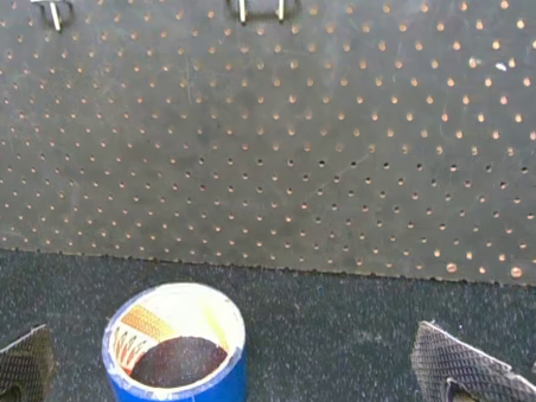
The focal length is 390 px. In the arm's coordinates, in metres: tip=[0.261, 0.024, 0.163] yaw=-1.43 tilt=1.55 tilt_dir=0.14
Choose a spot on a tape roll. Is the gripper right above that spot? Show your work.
Tape roll: pixel (173, 348)
Going straight down, the gripper lands: below the picture
Offset right in the picture ≈ -0.054 m
Offset up in the picture ≈ 0.128 m
Picture right, in the arm's axes = (cos(yaw), sin(yaw)) = (cos(-1.43), sin(-1.43)) = (0.140, -0.990)
Picture up, in the arm's axes = (-sin(yaw), cos(yaw)) = (0.990, 0.140)
Move = offset right × picture right + offset up × picture up = -0.054 × (0.140, -0.990) + 0.128 × (0.990, 0.140) = (0.119, 0.071) m
Goal = tip + move = (0.261, 0.024) + (0.119, 0.071) = (0.380, 0.095) m
Distance to move = √(0.119² + 0.071²) = 0.139 m
Lined up (within 0.02 m)? 0.139 ≥ 0.02, so no
